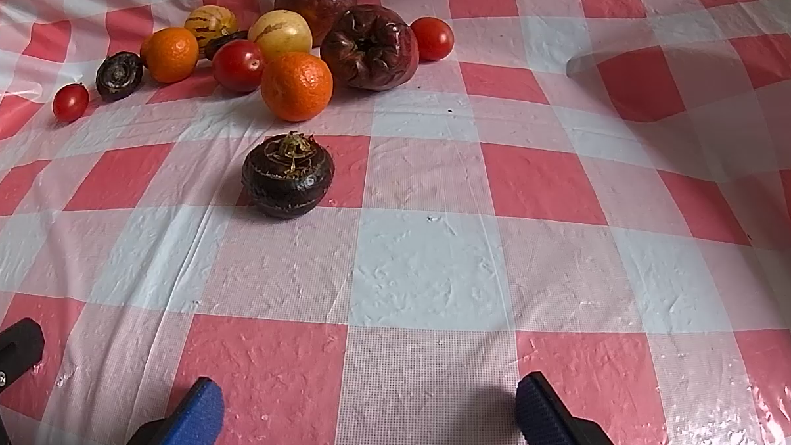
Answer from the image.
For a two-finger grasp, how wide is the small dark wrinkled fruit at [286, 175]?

3.7 cm.

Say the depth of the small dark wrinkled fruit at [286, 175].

15.5 cm.

